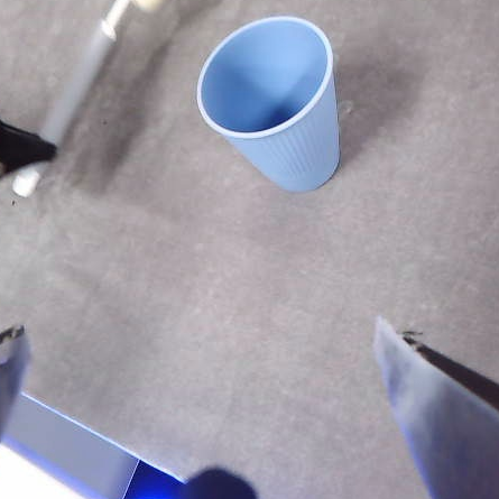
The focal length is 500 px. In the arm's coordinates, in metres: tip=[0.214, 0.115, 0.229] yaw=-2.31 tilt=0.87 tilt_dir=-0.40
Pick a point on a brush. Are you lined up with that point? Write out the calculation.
Brush: at (81, 82)
Going straight down, the gripper lands at: (332, 421)
Error right in the picture ≈ -0.220 m
Error up in the picture ≈ 0.333 m
Picture right, in the arm's axes = (cos(yaw), sin(yaw)) = (cos(-2.31), sin(-2.31)) = (-0.674, -0.739)
Picture up, in the arm's axes = (-sin(yaw), cos(yaw)) = (0.739, -0.674)
Move = error right * picture right + error up * picture up = -0.220 * (-0.674, -0.739) + 0.333 * (0.739, -0.674) = (0.394, -0.062) m
Target = tip + move = (0.214, 0.115) + (0.394, -0.062) = (0.608, 0.053) m
Distance to move = sqrt(0.394^2 + (-0.062)^2) = 0.399 m
Lined up (within 0.02 m)? 0.399 >= 0.02, so no
